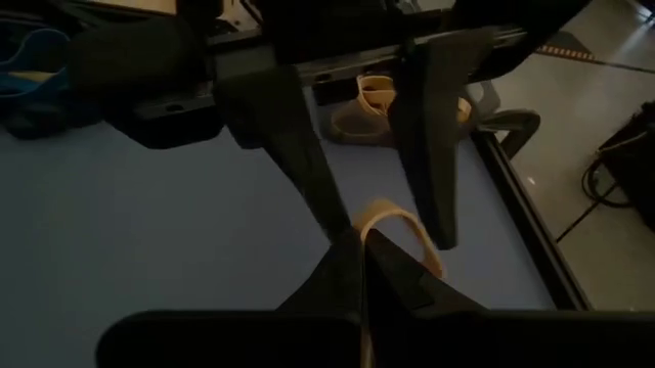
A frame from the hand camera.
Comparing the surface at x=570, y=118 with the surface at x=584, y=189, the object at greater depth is the surface at x=570, y=118.
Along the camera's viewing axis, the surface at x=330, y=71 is 13.5cm out.
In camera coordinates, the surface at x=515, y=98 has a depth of 232.1cm.
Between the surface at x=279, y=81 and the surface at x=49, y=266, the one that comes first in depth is the surface at x=279, y=81.
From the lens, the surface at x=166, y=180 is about 30.9cm away.
